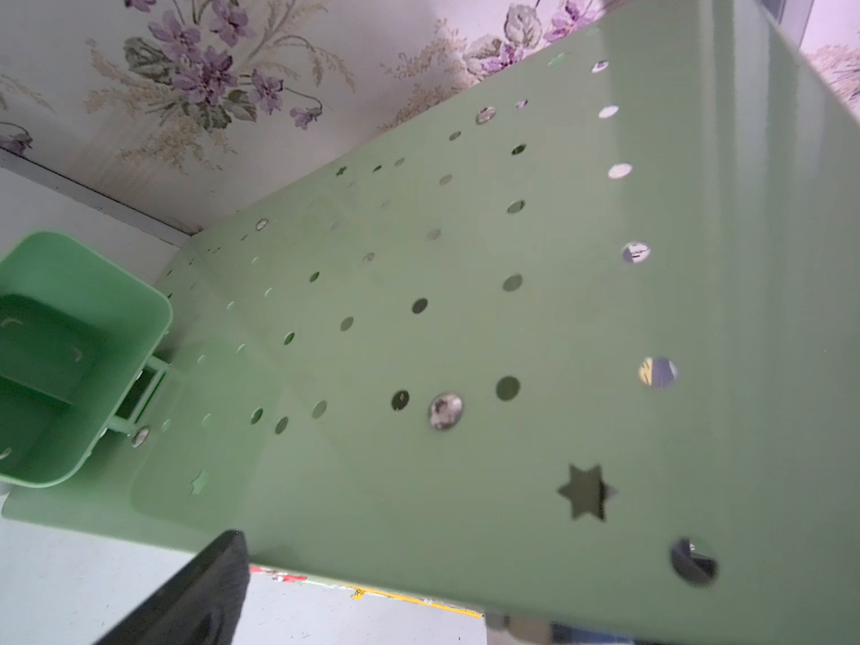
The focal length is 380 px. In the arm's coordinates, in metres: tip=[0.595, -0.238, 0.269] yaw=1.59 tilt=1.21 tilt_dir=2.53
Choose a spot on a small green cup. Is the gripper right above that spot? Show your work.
Small green cup: pixel (37, 361)
Going straight down, the gripper lands at: (59, 525)
Offset right in the picture ≈ -0.037 m
Offset up in the picture ≈ 0.081 m
Picture right, in the arm's axes = (cos(yaw), sin(yaw)) = (cos(1.59), sin(1.59)) = (-0.019, 1.000)
Picture up, in the arm's axes = (-sin(yaw), cos(yaw)) = (-1.000, -0.019)
Move = offset right * picture right + offset up * picture up = -0.037 * (-0.019, 1.000) + 0.081 * (-1.000, -0.019) = (-0.080, -0.039) m
Target = tip + move = (0.595, -0.238) + (-0.080, -0.039) = (0.515, -0.277) m
Length of the move = sqrt((-0.080)^2 + (-0.039)^2) = 0.089 m
Lined up (within 0.02 m)? 0.089 >= 0.02, so no
